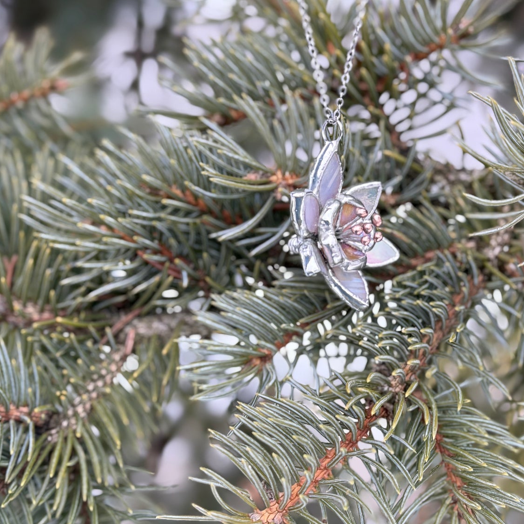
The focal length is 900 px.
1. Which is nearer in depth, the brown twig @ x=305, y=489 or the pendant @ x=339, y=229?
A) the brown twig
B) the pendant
A) the brown twig
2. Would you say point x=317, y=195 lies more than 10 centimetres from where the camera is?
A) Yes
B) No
A) Yes
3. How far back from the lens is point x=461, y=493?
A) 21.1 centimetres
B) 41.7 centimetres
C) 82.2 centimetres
A) 21.1 centimetres
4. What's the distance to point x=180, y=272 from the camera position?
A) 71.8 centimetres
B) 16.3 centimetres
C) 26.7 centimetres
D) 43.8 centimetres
C) 26.7 centimetres
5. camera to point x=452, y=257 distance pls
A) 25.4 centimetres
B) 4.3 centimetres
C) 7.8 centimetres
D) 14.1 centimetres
A) 25.4 centimetres
